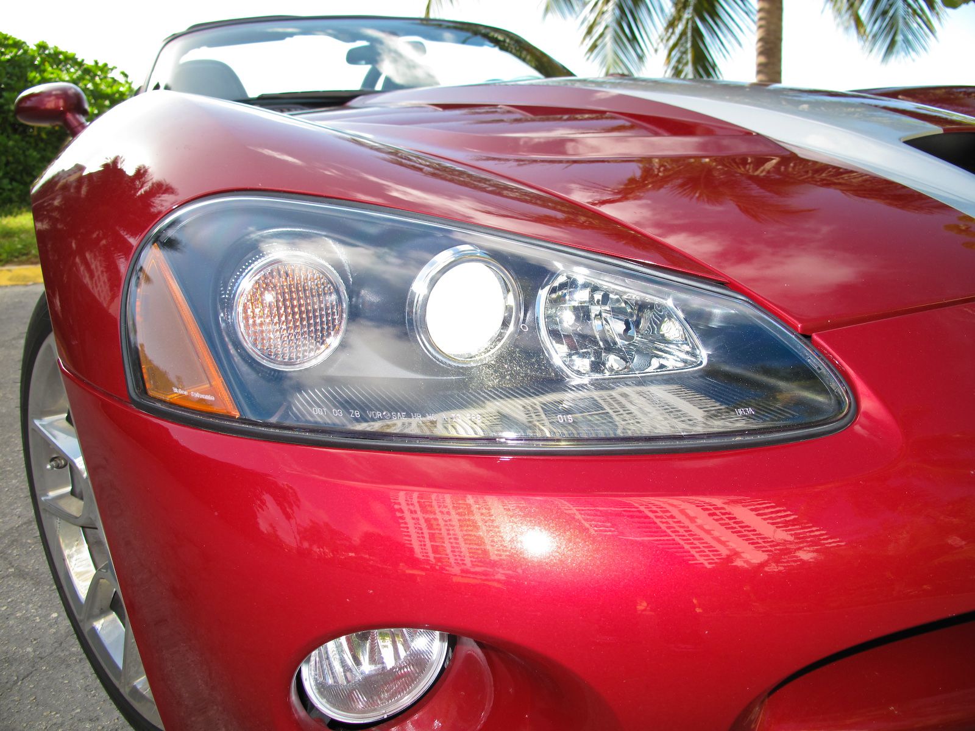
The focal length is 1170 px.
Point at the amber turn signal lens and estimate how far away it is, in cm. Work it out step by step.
Position in the image: (175, 344)
Opposite edges: (145, 258), (202, 410)
Apparent size = sqrt((202 - 145)^2 + (410 - 258)^2) = 162 px
Physical size: about 11.2 cm
Distance from the camera = focal length * physical size / apparent size = 1170 * 11.2 / 162 = 80.9 cm
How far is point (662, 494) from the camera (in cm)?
74.5
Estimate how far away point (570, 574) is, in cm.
72.8
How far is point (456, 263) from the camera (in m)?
0.824
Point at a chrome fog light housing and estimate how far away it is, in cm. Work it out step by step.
Position in the image: (373, 672)
Opposite edges: (306, 692), (446, 651)
Apparent size = sqrt((446 - 306)^2 + (692 - 651)^2) = 146 px
Physical size: about 10.2 cm
Distance from the camera = focal length * physical size / apparent size = 1170 * 10.2 / 146 = 81.7 cm
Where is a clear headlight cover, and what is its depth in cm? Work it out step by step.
Position in the image: (454, 336)
Opposite edges: (133, 297), (844, 390)
Apparent size = sqrt((844 - 133)^2 + (390 - 297)^2) = 717 px
Physical size: about 49.9 cm
Distance from the camera = focal length * physical size / apparent size = 1170 * 49.9 / 717 = 81.4 cm
